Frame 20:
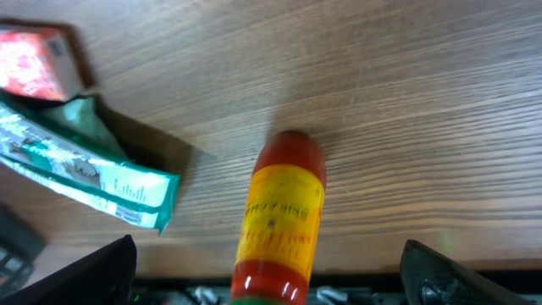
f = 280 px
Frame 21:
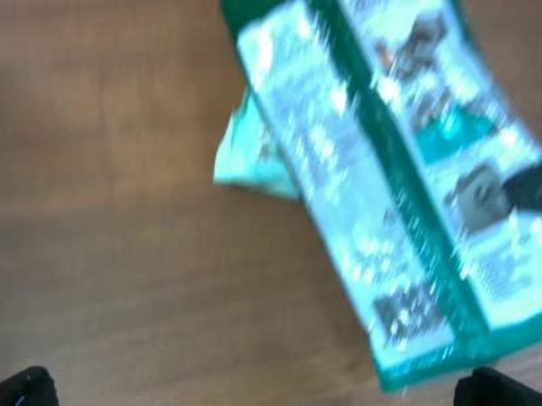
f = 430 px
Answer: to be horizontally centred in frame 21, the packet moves left.
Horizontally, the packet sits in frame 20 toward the left.
